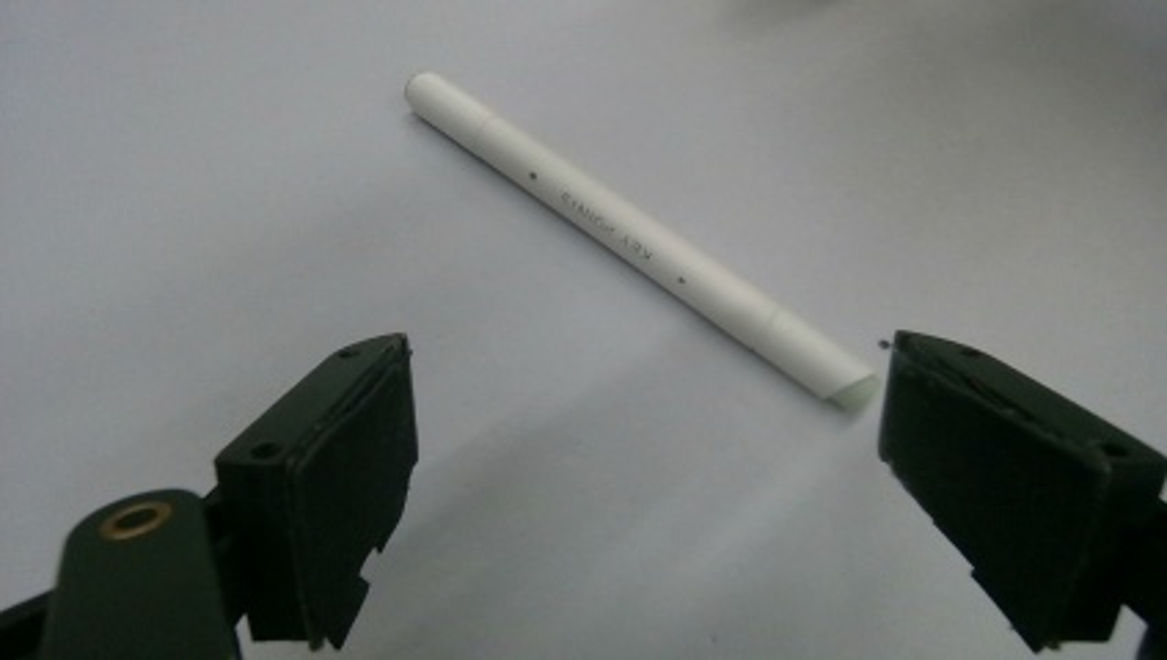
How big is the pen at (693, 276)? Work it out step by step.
True span ≈ 14.5 cm
Opposite edges: (411, 78), (868, 399)
Apparent span = √((868 - 411)² + (399 - 78)²) = 558 px
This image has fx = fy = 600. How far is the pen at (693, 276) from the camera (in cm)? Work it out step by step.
Distance from the camera = focal length · true span / apparent span = 600 · 14.5 / 558 = 15.6 cm
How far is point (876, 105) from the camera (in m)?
0.198
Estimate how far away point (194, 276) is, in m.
0.142
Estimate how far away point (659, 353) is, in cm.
14.5
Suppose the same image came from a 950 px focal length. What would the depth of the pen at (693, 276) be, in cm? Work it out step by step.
Distance from the camera = focal length · true span / apparent span = 950 · 14.5 / 558 = 24.7 cm
